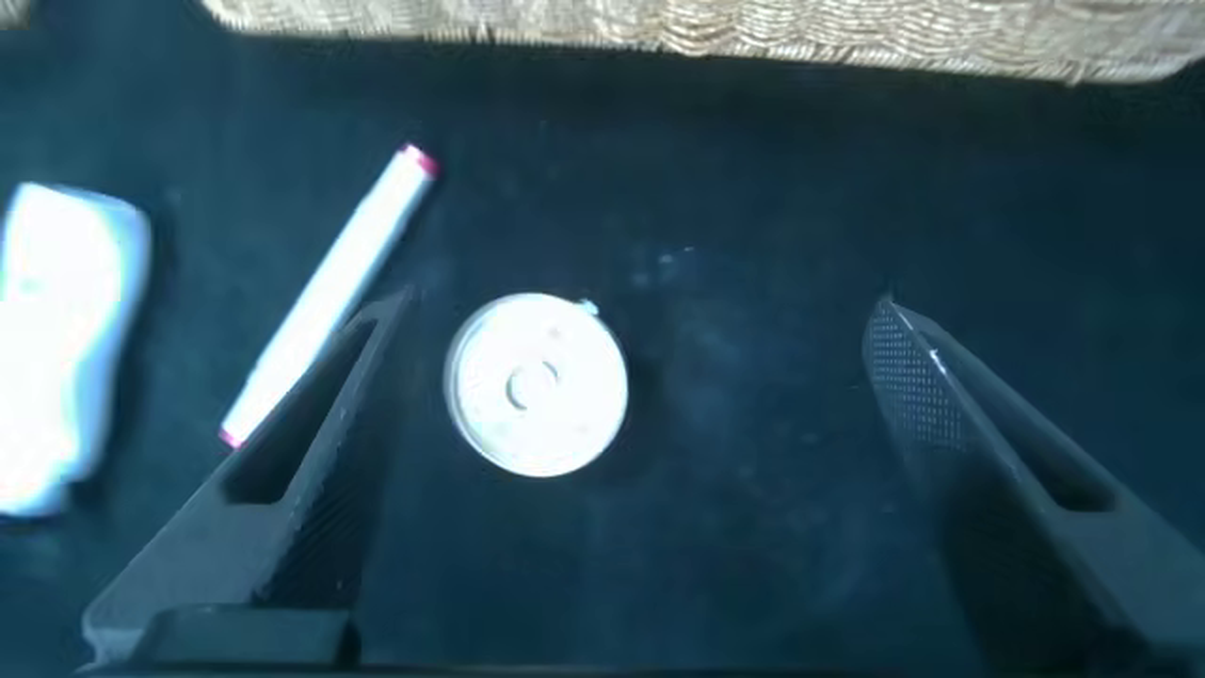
Q1. How wide should I open the fingers to get around the tin in centimetres?
A1. ~6.8 cm

Q2. In this picture, how far from the camera is the tin in centimetres?
A2. ~22.4 cm

